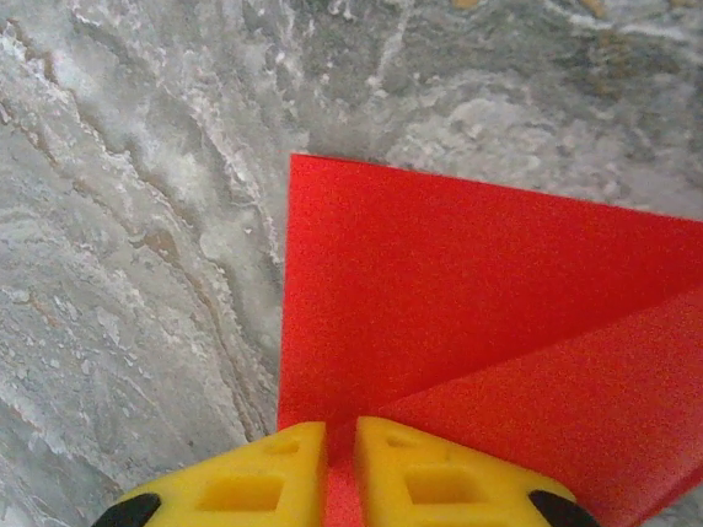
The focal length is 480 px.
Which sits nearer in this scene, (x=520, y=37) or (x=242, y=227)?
(x=520, y=37)

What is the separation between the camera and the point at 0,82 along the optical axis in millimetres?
121

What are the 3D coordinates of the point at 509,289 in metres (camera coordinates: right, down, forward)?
(0.023, 0.004, 0.071)

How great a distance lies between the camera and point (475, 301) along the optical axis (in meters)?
0.07

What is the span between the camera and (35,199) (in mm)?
127

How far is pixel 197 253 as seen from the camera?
103 millimetres

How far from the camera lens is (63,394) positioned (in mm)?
145

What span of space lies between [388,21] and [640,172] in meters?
0.04

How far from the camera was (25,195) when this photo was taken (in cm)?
12.8

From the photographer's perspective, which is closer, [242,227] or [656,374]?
[656,374]

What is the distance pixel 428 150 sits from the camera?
0.07 metres

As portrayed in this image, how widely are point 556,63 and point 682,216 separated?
0.03m

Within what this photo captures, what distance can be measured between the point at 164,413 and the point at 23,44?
97mm

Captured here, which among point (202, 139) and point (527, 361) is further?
point (202, 139)

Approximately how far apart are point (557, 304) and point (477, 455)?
2.7 cm

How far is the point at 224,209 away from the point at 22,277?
0.09 meters

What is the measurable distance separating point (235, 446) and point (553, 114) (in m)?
0.10

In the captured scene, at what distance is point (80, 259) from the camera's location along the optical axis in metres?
0.12

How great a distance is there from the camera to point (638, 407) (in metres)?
0.07

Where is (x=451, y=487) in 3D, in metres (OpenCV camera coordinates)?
(0.015, 0.034, 0.072)

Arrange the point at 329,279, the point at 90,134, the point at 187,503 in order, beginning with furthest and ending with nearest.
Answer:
the point at 90,134, the point at 329,279, the point at 187,503

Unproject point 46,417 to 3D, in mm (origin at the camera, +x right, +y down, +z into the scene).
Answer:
(-101, 51, 154)

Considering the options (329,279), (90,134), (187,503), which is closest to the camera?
(187,503)
